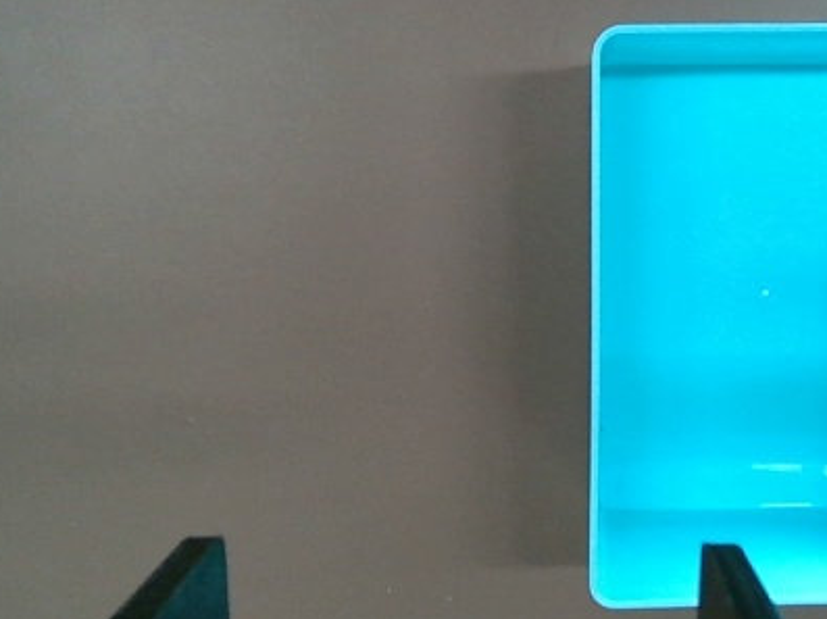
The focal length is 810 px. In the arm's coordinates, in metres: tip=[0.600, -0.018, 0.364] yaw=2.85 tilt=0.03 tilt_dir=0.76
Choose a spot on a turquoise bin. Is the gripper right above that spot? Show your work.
Turquoise bin: at (821, 196)
Going straight down, the gripper lands at: (508, 282)
Offset right in the picture: about 0.200 m
Offset up in the picture: about 0.054 m
Picture right, in the arm's axes = (cos(yaw), sin(yaw)) = (cos(2.85), sin(2.85)) = (-0.958, 0.287)
Picture up, in the arm's axes = (-sin(yaw), cos(yaw)) = (-0.287, -0.958)
Move = offset right * picture right + offset up * picture up = 0.200 * (-0.958, 0.287) + 0.054 * (-0.287, -0.958) = (-0.207, 0.006) m
Goal = tip + move = (0.600, -0.018) + (-0.207, 0.006) = (0.393, -0.012) m
Distance to move = sqrt((-0.207)^2 + 0.006^2) = 0.207 m
Lined up (within 0.02 m)? 0.207 >= 0.02, so no
